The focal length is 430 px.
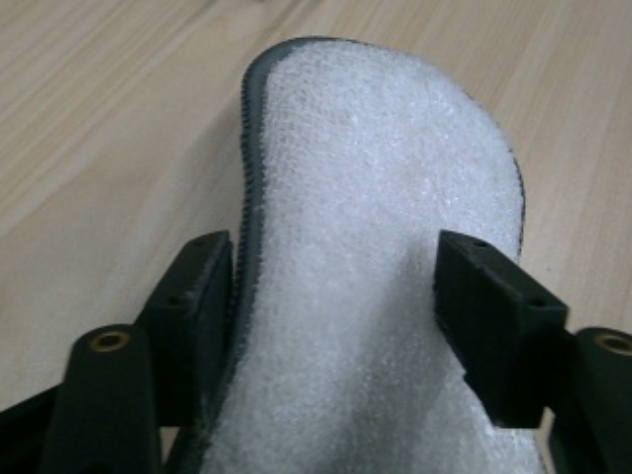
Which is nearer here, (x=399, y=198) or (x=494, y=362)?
(x=494, y=362)

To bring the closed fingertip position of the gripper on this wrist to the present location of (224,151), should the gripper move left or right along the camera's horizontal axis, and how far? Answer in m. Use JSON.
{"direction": "left", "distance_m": 0.035}

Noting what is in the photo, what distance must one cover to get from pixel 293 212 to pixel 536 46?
5.87 inches

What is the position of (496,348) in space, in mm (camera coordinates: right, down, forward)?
(32, 20, 77)

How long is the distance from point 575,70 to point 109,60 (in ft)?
0.604

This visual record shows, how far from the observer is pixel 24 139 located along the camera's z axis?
135 mm

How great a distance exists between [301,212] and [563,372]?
0.191 ft

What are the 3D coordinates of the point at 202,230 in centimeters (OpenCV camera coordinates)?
(-3.6, -0.2, 13.3)

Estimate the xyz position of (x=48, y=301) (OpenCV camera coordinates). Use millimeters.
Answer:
(-77, 18, 118)

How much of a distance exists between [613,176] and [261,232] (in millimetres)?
142

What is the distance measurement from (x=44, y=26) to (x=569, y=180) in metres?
0.200

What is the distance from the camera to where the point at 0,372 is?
0.362 feet

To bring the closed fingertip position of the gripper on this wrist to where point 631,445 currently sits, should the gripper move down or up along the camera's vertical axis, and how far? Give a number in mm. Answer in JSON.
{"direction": "down", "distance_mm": 16}

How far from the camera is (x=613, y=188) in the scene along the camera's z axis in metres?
0.162

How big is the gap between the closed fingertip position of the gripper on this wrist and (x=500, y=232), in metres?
0.046

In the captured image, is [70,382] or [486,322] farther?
[486,322]

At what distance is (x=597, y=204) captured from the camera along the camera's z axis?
158 millimetres

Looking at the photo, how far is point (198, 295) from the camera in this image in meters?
0.073

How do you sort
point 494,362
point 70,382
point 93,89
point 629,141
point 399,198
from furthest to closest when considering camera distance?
point 629,141 > point 93,89 > point 399,198 > point 494,362 > point 70,382

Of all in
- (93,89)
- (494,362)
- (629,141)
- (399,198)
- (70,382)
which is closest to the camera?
(70,382)

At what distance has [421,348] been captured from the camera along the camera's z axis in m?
0.095

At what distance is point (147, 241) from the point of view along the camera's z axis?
129 mm

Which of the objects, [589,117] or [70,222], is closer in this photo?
[70,222]

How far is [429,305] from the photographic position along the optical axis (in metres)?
0.099

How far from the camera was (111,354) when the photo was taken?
6.1 centimetres

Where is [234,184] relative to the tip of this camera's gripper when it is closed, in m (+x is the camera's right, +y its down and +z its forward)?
(-0.031, -0.025, 0.026)

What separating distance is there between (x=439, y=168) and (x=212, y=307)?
2.95 inches
